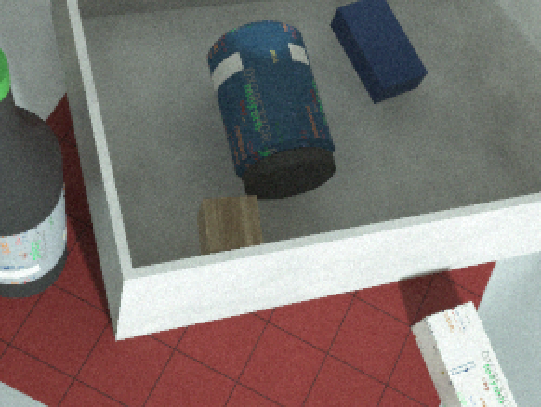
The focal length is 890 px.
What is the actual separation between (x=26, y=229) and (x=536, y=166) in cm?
45.9

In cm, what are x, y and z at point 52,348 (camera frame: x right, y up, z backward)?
(-16.9, -11.3, -70.0)

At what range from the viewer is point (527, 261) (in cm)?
80.7

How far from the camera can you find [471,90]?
0.859 meters

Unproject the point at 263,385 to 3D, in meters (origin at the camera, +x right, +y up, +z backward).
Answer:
(-0.006, -0.148, -0.720)

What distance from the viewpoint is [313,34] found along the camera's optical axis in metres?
0.847

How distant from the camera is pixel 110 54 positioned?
0.798 meters

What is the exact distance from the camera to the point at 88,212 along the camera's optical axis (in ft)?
2.444

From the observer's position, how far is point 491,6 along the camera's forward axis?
82.5cm

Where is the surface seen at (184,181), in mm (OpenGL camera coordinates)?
(-73, 19, -768)

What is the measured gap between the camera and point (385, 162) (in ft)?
2.664

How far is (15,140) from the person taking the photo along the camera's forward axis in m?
0.507

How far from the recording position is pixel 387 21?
2.730ft
